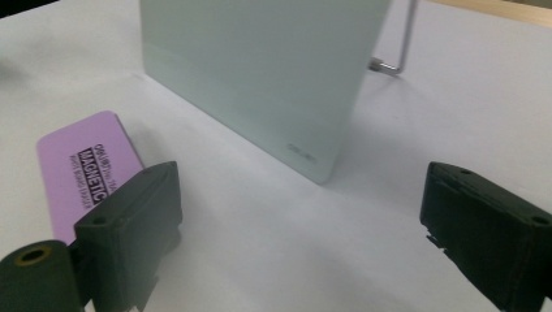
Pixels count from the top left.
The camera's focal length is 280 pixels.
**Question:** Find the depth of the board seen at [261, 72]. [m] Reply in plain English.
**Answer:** The image puts the board seen at [261, 72] at a depth of 0.18 meters.

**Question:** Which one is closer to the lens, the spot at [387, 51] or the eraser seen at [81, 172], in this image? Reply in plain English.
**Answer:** Between the spot at [387, 51] and the eraser seen at [81, 172], the one that comes first in depth is the eraser seen at [81, 172].

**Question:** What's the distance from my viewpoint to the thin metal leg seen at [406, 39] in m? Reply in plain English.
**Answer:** From where the picture was taken, the thin metal leg seen at [406, 39] is about 0.25 meters away.

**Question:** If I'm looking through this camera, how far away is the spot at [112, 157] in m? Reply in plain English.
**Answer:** Relative to the camera, the spot at [112, 157] sits at a depth of 0.17 meters.

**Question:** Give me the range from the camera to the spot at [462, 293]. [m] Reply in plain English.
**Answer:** The distance from the camera to the spot at [462, 293] is 0.13 meters.

